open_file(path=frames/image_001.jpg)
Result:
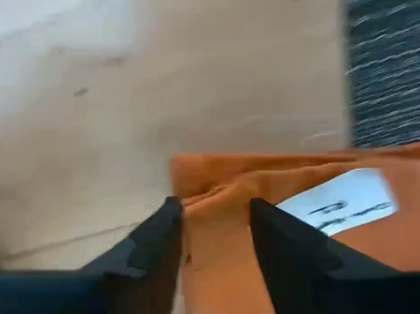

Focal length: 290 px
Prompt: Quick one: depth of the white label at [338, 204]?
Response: 12.1 centimetres

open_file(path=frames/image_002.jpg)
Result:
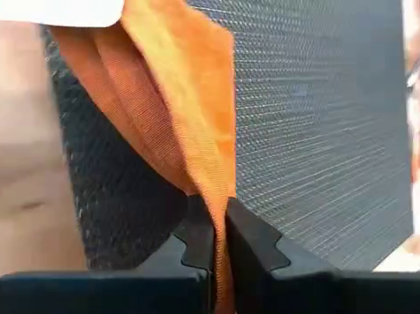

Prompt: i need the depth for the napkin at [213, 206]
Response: 9.2 centimetres

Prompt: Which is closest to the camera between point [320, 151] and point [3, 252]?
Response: point [3, 252]

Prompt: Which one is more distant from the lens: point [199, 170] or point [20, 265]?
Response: point [20, 265]

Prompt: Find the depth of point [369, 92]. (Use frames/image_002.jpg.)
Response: 37.6 centimetres

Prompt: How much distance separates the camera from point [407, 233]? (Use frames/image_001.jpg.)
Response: 12.9 centimetres

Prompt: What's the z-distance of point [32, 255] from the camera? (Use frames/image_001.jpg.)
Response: 13.9 centimetres

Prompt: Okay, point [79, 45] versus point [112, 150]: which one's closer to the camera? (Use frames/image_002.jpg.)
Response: point [79, 45]

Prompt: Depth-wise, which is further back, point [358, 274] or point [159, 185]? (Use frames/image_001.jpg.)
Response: point [159, 185]

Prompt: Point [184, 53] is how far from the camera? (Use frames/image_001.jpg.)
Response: 10.2 centimetres

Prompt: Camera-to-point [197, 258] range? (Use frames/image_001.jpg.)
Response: 12.8 centimetres

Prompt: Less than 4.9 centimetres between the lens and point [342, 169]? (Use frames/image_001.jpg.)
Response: no

